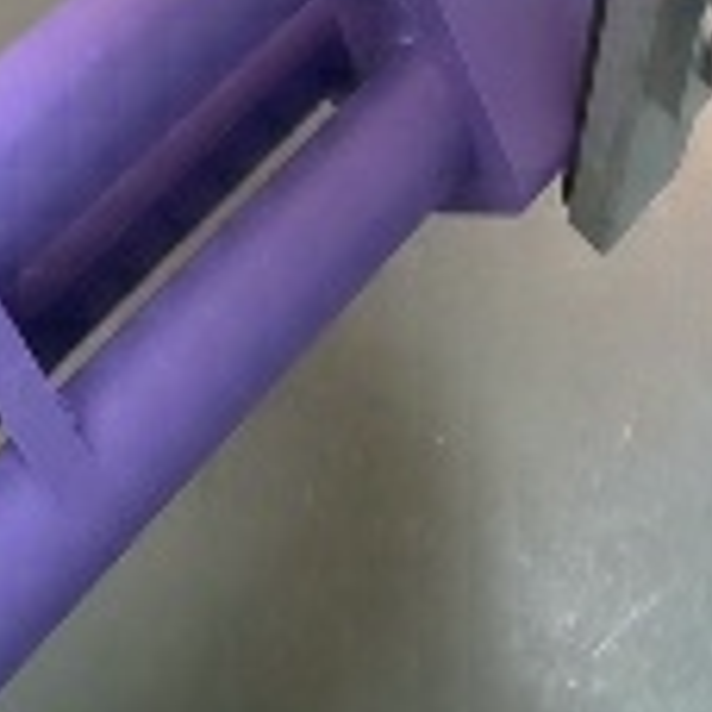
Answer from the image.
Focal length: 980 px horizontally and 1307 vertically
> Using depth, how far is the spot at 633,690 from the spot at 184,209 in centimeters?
13.3
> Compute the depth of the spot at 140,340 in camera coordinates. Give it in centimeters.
11.2
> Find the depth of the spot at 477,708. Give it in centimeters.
21.1
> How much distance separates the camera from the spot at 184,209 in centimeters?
13.2
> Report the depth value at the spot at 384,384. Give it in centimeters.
23.7
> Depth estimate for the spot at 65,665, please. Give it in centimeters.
21.6
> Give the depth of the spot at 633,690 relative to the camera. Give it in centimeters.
21.1
